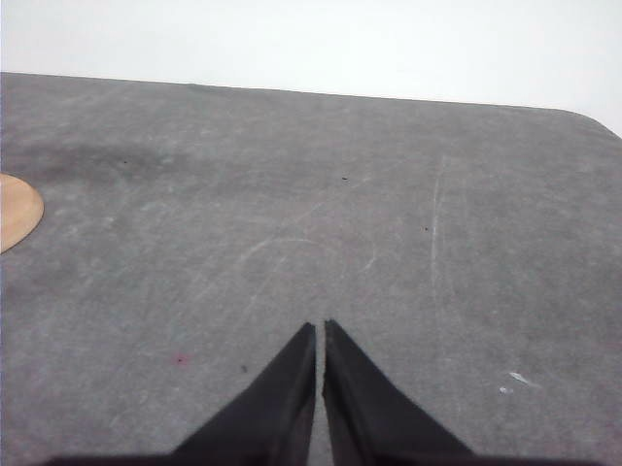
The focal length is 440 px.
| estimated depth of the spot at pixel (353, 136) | 21.5 inches |
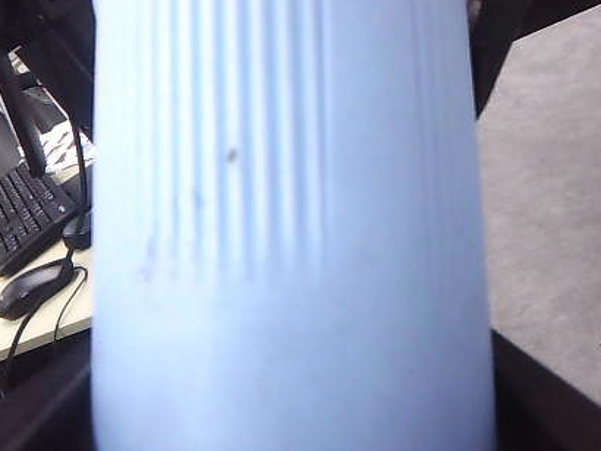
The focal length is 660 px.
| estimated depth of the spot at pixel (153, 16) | 3.4 inches |
